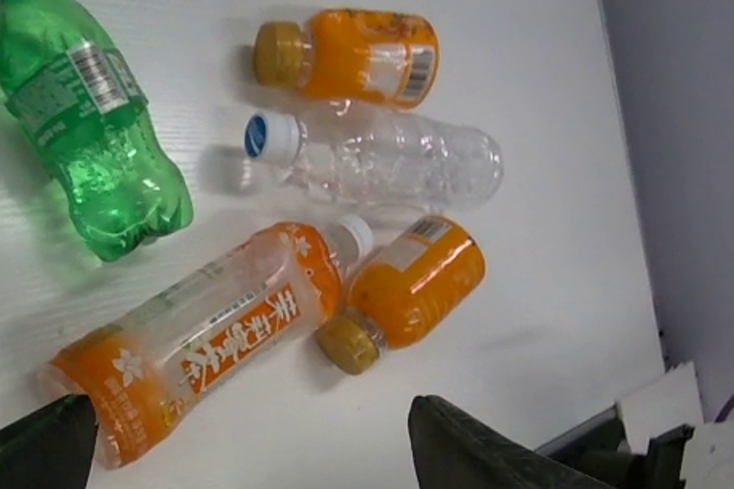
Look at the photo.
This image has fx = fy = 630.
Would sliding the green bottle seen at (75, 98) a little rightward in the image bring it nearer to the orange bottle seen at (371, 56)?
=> yes
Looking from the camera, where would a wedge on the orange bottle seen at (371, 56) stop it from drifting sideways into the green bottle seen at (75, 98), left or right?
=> left
